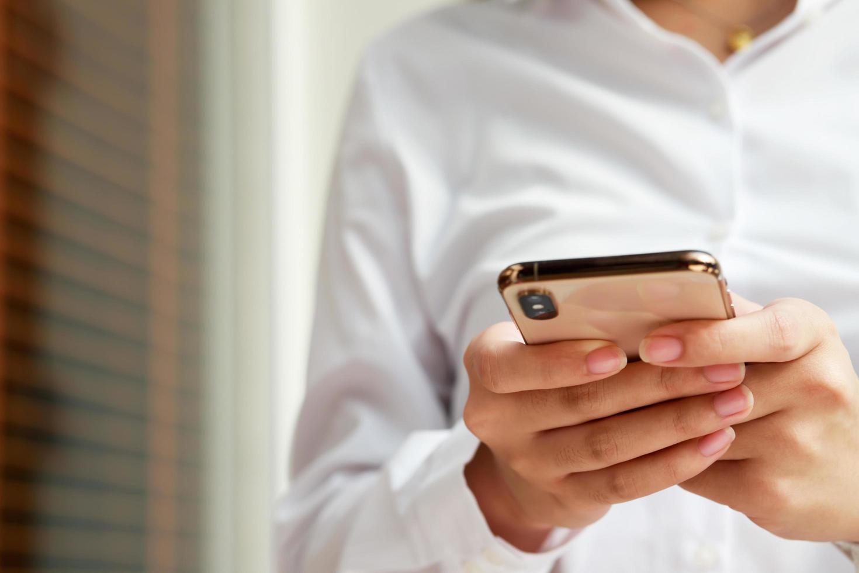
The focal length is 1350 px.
### Give me the range from the camera to the smartphone seen at (613, 296). Reply in plain English.
Close to 452 millimeters.

